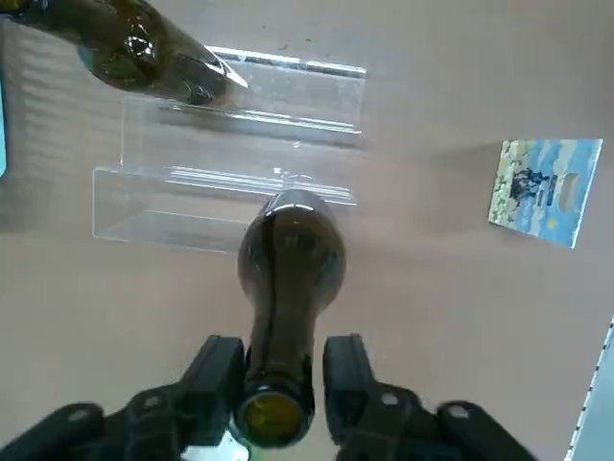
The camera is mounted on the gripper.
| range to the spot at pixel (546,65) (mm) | 513 |
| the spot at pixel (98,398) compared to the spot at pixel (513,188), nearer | spot at pixel (513,188) |
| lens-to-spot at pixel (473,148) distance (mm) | 537 |
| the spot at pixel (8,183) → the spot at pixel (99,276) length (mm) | 184 |
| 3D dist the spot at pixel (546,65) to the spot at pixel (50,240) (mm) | 766 |
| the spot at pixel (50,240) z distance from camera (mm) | 559 |
